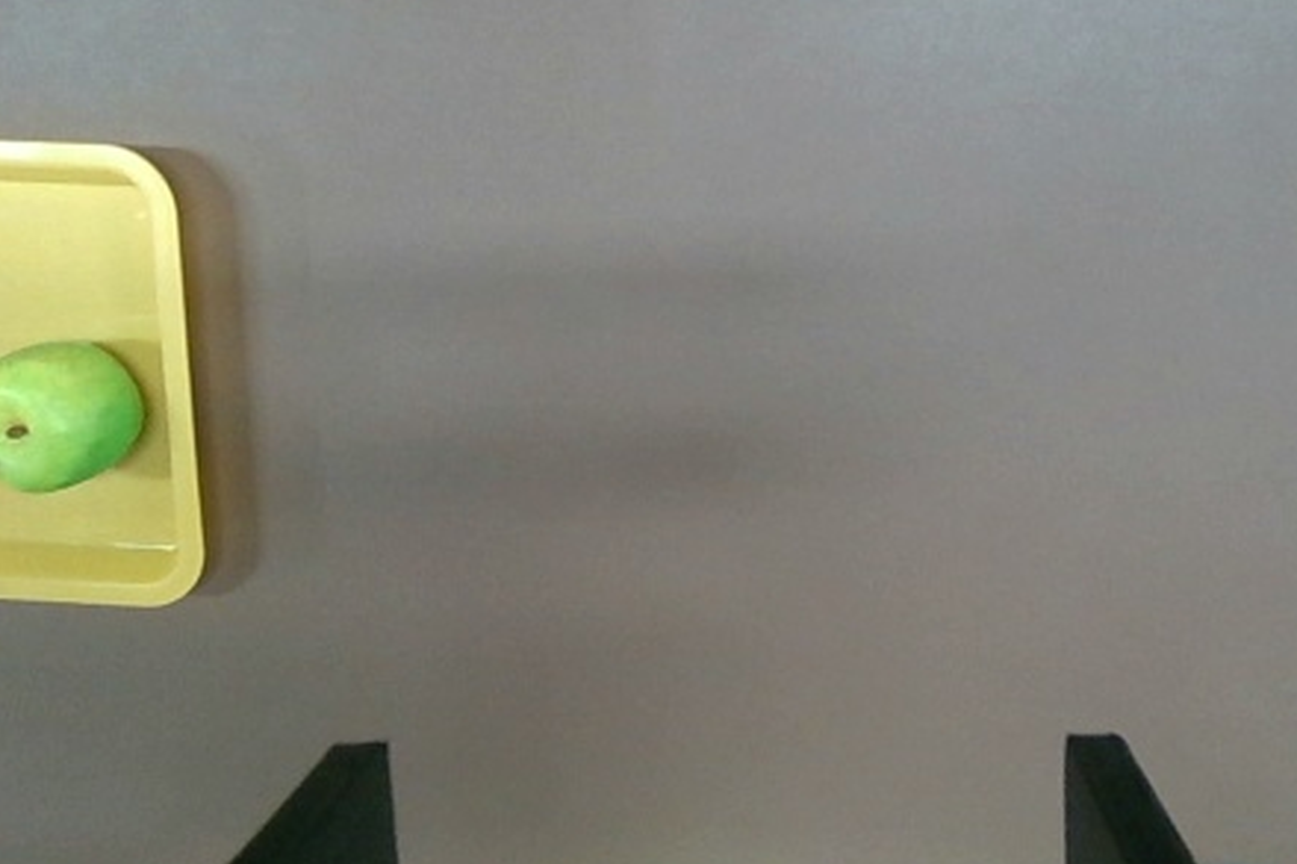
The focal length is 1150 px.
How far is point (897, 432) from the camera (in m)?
0.640
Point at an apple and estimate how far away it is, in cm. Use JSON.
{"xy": [54, 411], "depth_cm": 59.1}
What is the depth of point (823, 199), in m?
0.614
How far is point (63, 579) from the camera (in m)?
0.658
